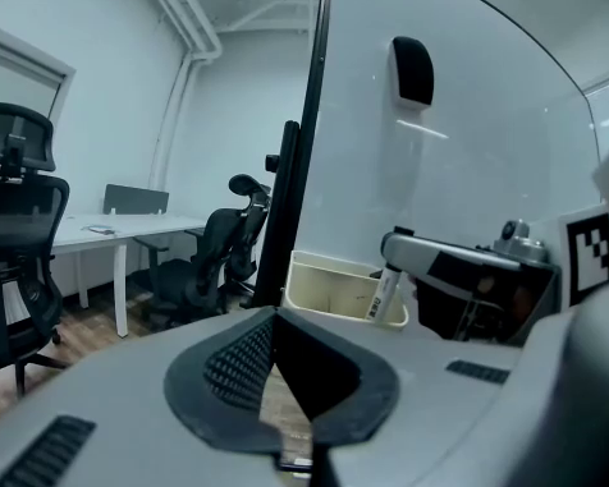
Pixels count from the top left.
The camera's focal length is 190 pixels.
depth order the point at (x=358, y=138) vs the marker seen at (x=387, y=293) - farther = The point at (x=358, y=138).
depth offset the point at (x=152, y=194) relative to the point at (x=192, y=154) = -25.3 cm.
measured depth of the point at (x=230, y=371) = 6.6 cm.
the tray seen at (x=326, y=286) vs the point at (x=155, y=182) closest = The tray seen at (x=326, y=286).
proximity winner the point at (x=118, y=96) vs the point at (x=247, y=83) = The point at (x=118, y=96).
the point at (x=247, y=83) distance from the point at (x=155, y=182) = 148.9 cm.
